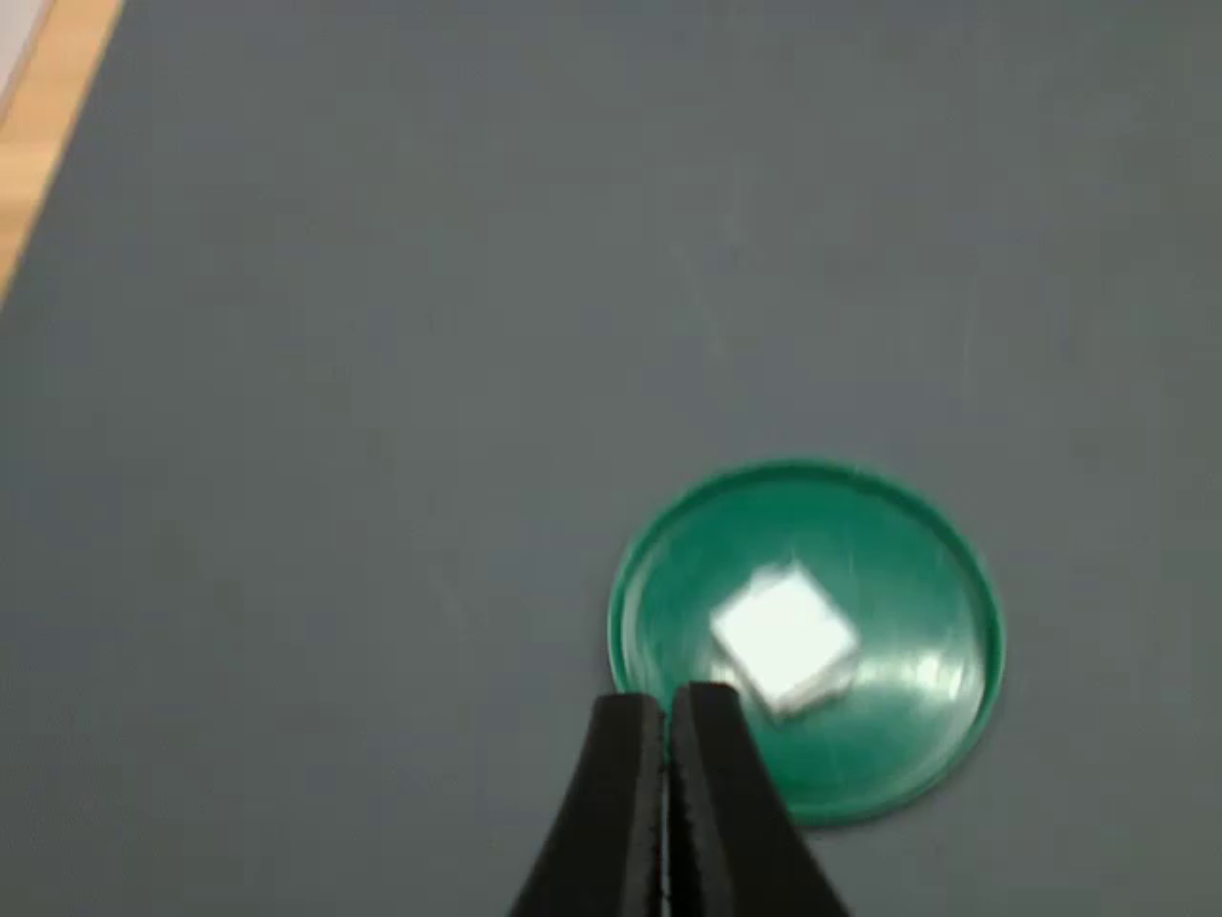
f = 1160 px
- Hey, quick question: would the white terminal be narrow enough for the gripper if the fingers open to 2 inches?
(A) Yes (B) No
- (A) Yes
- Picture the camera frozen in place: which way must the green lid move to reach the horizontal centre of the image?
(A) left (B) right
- (A) left
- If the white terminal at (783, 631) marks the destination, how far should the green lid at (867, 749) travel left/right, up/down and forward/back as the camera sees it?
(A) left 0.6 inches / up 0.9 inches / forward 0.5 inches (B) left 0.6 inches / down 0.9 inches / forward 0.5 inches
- (A) left 0.6 inches / up 0.9 inches / forward 0.5 inches
